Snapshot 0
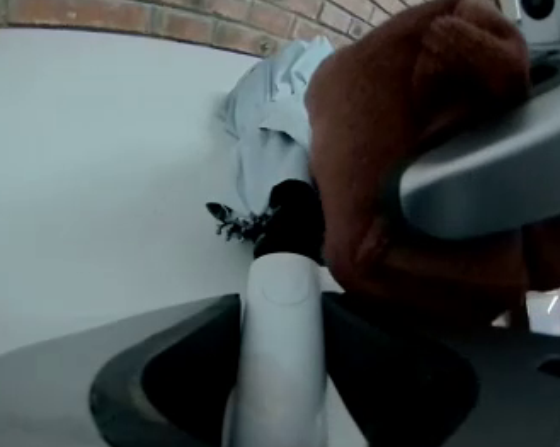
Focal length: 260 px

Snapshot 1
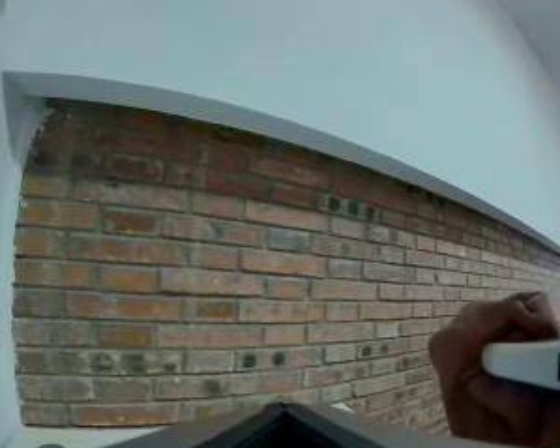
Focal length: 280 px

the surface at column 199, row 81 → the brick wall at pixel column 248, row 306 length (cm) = 49
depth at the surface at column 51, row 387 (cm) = 43
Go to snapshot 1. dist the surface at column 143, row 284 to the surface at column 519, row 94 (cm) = 205
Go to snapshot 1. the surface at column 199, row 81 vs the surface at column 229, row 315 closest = surface at column 199, row 81
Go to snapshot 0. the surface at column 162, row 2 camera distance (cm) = 31
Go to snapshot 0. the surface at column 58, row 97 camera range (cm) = 17
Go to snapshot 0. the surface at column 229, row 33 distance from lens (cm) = 42
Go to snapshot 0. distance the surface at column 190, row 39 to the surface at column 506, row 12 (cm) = 158
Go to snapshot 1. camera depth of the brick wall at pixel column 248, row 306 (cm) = 64
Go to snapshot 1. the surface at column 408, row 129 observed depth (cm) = 76
